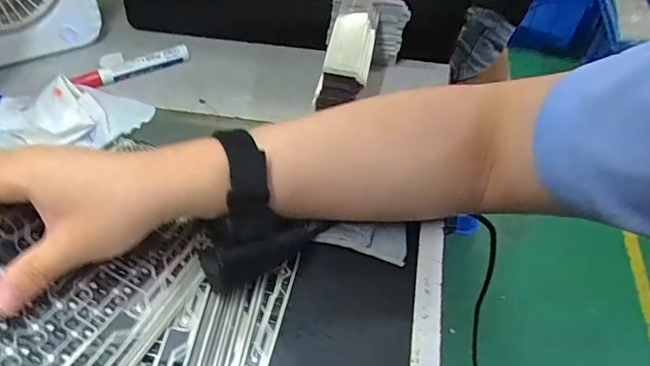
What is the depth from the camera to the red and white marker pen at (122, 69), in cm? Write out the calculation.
Edge pixels: (75, 85), (188, 51)
Real size across the line of sight ≈ 12.7 cm
Apparent size = √((188 − 75)² + (85 − 51)²) = 118 px
Focal length ≈ 470 px
Distance = focal length × real size ÷ apparent size = 470 × 12.7 ÷ 118 = 50.6 cm
